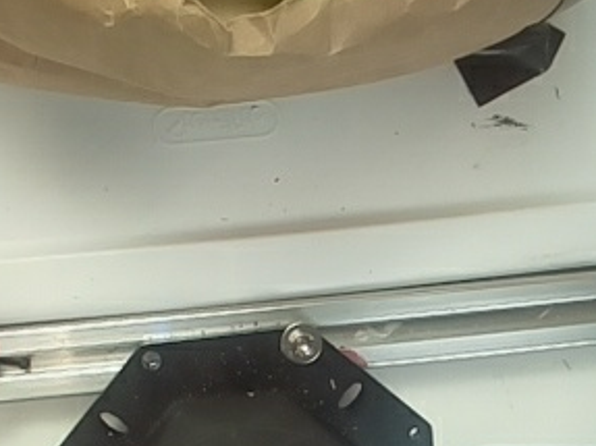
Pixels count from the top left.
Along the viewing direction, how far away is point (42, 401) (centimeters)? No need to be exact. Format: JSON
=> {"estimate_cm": 29}
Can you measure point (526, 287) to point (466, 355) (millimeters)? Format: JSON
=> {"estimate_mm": 39}
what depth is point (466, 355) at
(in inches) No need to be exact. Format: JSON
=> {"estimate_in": 12}
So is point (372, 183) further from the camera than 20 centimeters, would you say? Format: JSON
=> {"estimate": true}
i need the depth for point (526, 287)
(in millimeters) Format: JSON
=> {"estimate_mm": 316}
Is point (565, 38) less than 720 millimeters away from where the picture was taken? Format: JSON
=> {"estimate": true}
